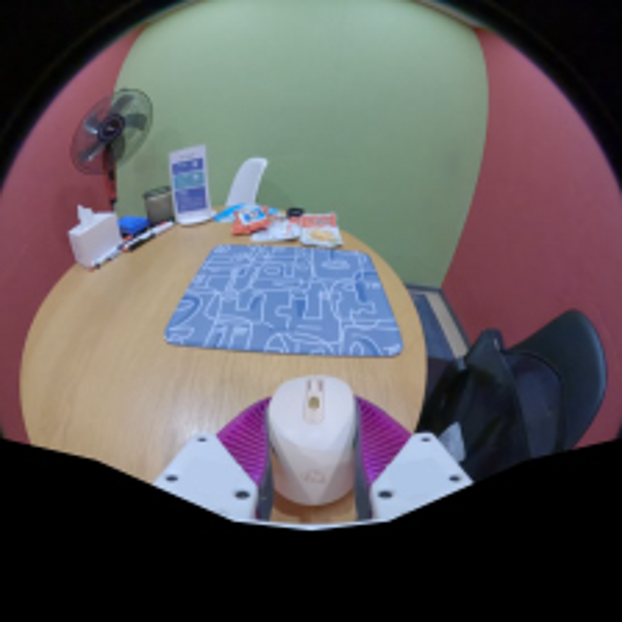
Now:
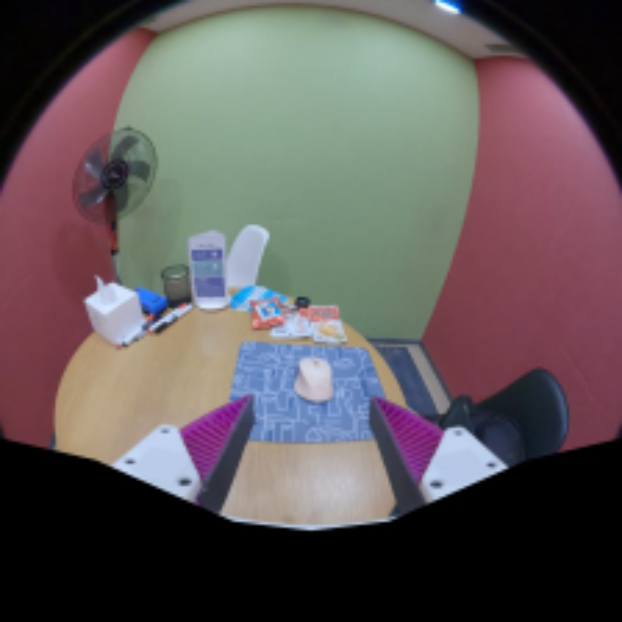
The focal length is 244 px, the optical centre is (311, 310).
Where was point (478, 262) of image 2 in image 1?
[499, 203]
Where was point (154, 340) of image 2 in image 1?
[127, 257]
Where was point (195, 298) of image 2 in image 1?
[177, 214]
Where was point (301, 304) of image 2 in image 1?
[293, 213]
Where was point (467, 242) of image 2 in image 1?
[487, 183]
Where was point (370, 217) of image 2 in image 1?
[381, 150]
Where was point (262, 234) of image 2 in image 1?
[260, 164]
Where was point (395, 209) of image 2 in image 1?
[407, 143]
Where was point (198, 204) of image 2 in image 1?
hidden
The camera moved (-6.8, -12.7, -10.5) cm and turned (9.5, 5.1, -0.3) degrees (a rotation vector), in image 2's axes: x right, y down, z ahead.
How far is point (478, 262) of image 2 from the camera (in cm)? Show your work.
Match in image 1: (499, 203)
Lens distortion: too large to triangulate
Depth by eye ≈ 120.6 cm
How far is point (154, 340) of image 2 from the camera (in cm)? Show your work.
Match in image 1: (127, 257)
Lens distortion: too large to triangulate
Depth by eye ≈ 49.4 cm
